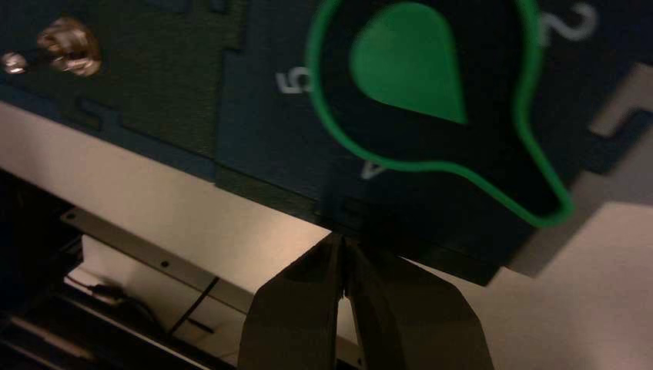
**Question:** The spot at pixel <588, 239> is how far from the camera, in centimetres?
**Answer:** Estimated at 17.8 cm.

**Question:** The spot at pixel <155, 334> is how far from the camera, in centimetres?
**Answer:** Estimated at 33.9 cm.

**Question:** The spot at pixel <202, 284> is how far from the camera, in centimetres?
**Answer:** Estimated at 43.2 cm.

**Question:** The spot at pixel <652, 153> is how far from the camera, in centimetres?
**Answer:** Estimated at 14.9 cm.

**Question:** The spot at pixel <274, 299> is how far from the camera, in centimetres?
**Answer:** Estimated at 7.9 cm.

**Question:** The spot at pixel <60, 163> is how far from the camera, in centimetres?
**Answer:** Estimated at 26.3 cm.

